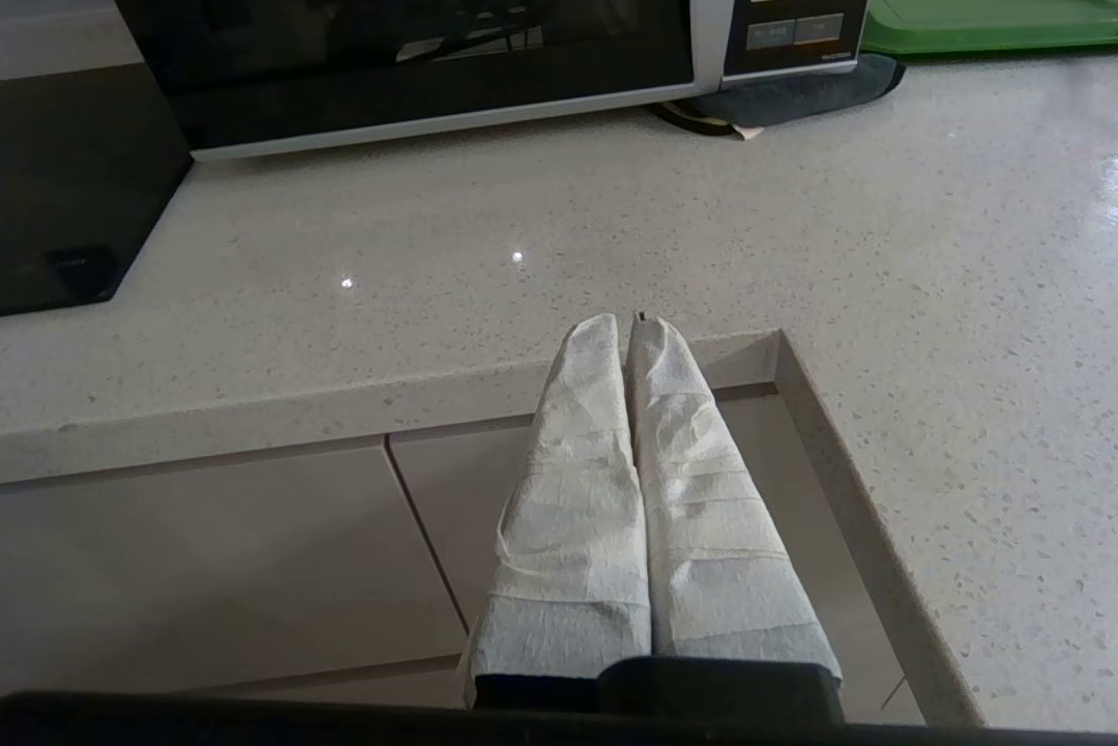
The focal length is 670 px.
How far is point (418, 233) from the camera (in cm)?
43.7
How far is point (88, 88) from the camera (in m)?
0.61
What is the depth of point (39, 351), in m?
0.40
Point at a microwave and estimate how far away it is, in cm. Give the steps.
Location: (287, 74)
Opposite edges: (156, 80), (759, 80)
Size in the image = 759 - 156 = 603 px
Actual size ≈ 40.7 cm
Depth = focal length × actual size / size in the image = 670 × 40.7 / 603 = 45.2 cm
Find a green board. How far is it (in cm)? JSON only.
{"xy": [1036, 32], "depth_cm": 51.1}
